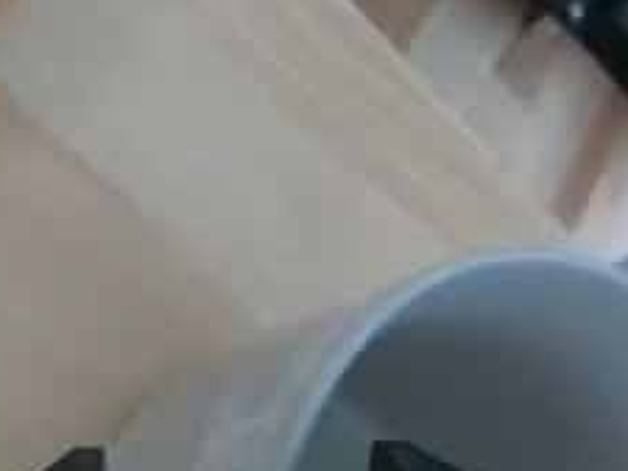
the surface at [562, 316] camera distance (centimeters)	15.8
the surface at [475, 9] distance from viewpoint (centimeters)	49.4
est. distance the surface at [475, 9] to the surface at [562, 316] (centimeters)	36.1
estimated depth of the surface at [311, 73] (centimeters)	24.0
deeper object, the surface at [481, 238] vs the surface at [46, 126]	surface at [481, 238]
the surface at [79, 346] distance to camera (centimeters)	19.0
